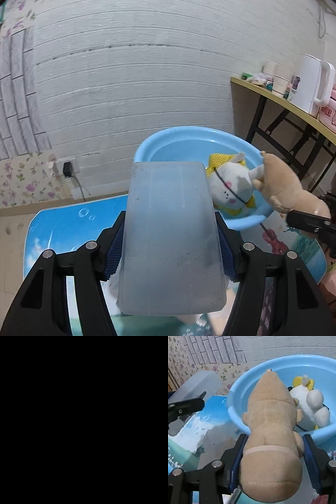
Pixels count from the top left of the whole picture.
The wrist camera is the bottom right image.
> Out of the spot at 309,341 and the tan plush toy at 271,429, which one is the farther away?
The spot at 309,341.
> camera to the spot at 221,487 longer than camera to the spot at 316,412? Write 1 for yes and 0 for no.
0
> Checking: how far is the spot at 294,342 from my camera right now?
Approx. 0.613 metres.
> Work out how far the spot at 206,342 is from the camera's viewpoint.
Approx. 0.892 metres.
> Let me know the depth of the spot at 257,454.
Approx. 0.086 metres.
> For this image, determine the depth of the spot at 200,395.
Approx. 0.204 metres.
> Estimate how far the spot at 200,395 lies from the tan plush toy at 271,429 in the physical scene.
Approx. 0.148 metres.
